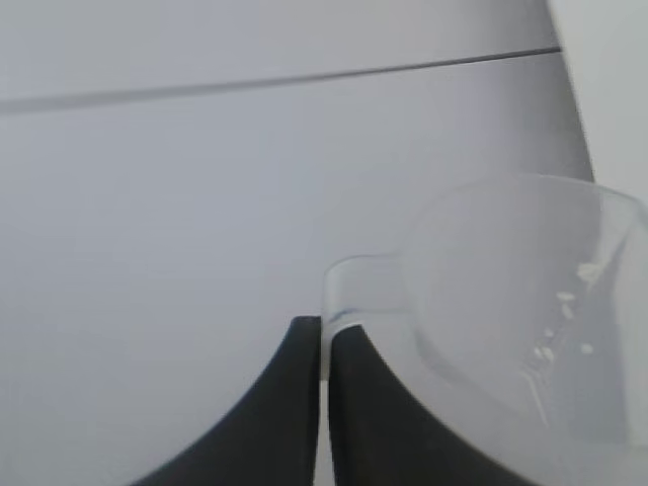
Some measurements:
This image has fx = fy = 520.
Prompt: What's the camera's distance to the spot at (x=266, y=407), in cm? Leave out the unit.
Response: 8.1

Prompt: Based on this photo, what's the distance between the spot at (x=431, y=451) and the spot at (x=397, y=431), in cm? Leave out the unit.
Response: 0.7

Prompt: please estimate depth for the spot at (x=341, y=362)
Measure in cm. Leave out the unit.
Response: 9.7

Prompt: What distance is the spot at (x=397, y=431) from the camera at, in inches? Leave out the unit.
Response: 2.9

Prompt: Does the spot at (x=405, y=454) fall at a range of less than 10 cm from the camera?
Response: yes

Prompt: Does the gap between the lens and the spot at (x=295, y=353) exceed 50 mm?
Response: yes

